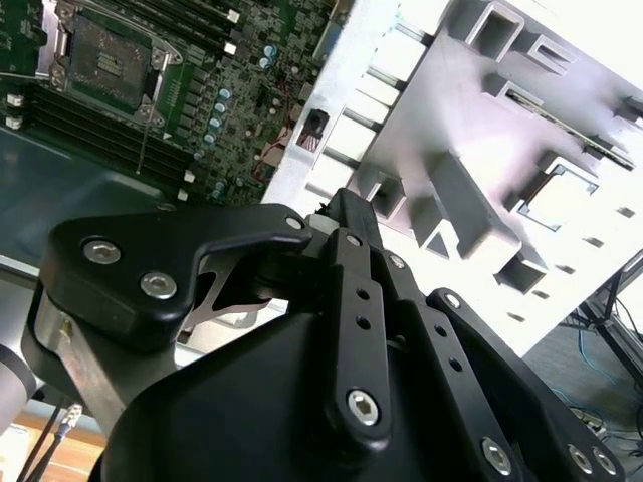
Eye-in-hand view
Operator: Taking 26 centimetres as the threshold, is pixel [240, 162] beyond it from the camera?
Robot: Yes
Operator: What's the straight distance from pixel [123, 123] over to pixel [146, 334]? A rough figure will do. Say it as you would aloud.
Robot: Thirty-three centimetres
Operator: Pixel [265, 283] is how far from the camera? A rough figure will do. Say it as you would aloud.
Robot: Eleven centimetres
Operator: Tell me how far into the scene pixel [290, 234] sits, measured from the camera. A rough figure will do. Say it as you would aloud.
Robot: Eleven centimetres
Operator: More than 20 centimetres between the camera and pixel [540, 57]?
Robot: Yes
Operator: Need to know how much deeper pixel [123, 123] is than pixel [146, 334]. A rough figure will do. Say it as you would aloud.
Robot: Twenty-seven centimetres
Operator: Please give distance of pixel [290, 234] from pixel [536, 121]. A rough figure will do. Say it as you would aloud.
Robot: Thirty-two centimetres
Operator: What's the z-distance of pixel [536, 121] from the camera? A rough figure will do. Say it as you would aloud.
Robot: Thirty-four centimetres
